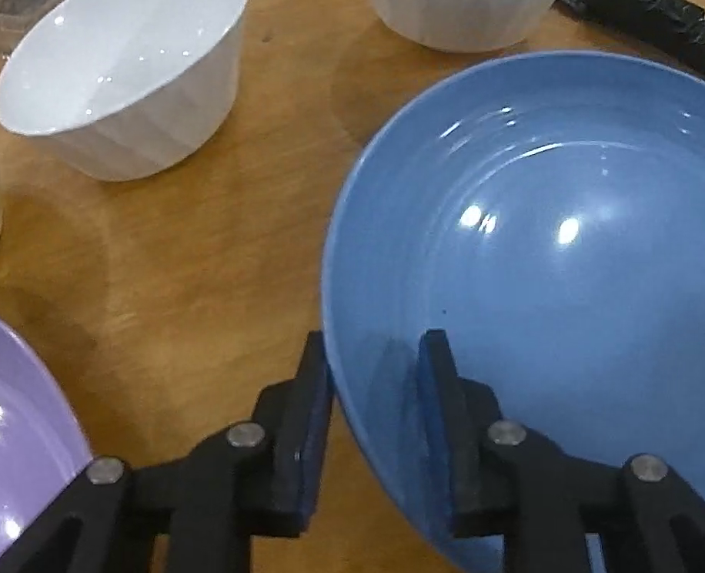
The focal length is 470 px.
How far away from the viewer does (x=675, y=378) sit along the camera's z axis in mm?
134

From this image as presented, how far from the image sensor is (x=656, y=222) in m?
0.155

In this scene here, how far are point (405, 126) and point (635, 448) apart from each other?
5.14 inches

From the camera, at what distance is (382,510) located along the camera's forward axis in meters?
0.137

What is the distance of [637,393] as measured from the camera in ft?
0.443

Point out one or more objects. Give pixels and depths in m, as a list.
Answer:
- black rolled bag (658, 29): 0.199 m
- wooden table (196, 256): 0.178 m
- blue plate (596, 272): 0.155 m

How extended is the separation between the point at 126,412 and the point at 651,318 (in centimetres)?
19.2

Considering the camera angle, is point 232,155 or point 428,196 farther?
point 232,155

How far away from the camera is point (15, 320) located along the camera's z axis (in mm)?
170

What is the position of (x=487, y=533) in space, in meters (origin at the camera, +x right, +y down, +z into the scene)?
(0.022, 0.043, 0.070)

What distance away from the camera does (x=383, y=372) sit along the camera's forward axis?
0.129 meters

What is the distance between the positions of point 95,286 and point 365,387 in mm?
124

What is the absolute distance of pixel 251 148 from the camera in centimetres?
19.8

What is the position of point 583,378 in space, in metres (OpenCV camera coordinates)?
(0.075, 0.032, 0.141)

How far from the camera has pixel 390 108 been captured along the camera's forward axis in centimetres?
20.2

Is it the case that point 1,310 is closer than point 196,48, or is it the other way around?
point 1,310

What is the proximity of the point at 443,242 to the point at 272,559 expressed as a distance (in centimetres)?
12.0

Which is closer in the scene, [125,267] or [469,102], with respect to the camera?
[469,102]
